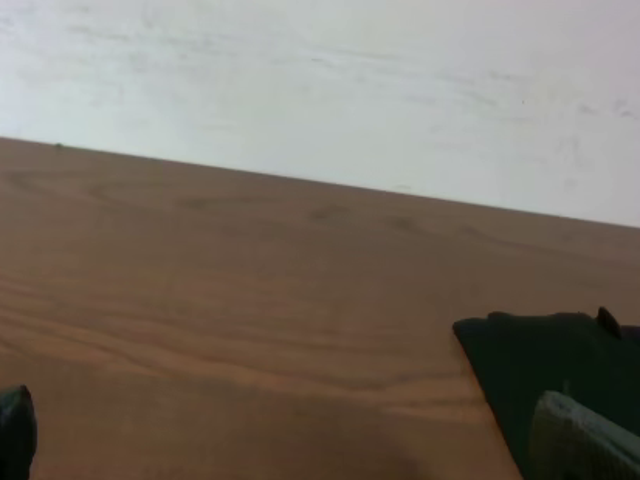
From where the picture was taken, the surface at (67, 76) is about 55.0 centimeters away.
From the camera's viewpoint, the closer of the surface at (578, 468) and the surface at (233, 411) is the surface at (578, 468).
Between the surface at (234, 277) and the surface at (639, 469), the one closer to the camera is the surface at (639, 469).
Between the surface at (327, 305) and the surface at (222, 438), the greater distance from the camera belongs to the surface at (327, 305).
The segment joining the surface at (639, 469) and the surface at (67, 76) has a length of 62.1 centimeters.
